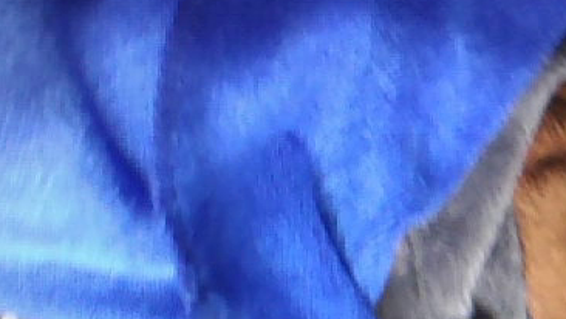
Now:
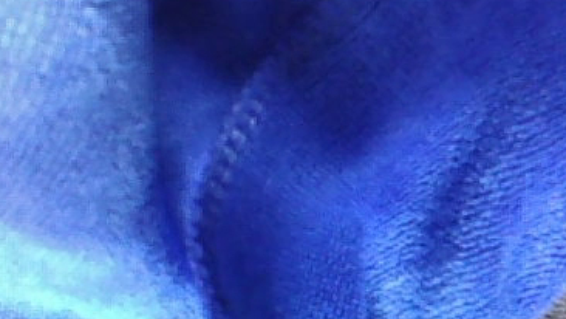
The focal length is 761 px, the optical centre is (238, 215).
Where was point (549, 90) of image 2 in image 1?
out of view
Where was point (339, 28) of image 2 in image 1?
out of view
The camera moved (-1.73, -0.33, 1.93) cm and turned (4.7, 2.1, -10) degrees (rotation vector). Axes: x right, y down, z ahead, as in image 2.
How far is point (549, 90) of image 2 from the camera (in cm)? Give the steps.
Same point in image 1: out of view, so can't triangulate
Depth ~ 12.5 cm
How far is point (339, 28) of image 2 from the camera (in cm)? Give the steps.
Same point in image 1: out of view, so can't triangulate
Depth ~ 11.7 cm
